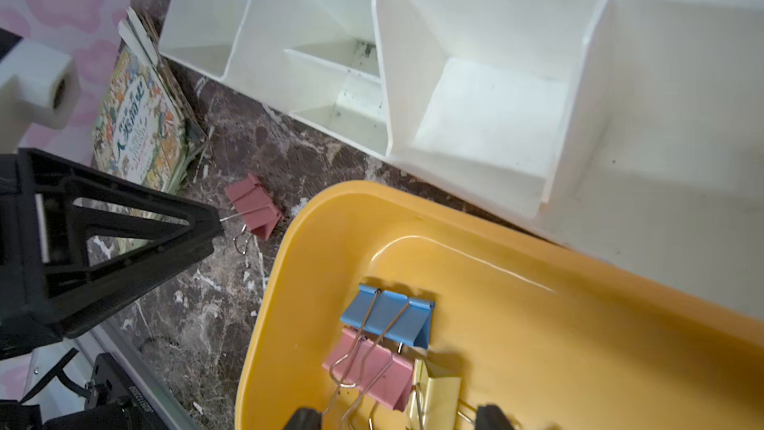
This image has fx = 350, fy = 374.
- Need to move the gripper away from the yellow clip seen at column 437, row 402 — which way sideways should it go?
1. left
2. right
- 1. left
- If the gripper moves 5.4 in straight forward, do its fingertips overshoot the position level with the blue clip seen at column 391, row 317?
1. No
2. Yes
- 2. Yes
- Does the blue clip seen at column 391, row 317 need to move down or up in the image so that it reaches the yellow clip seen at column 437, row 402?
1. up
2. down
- 2. down
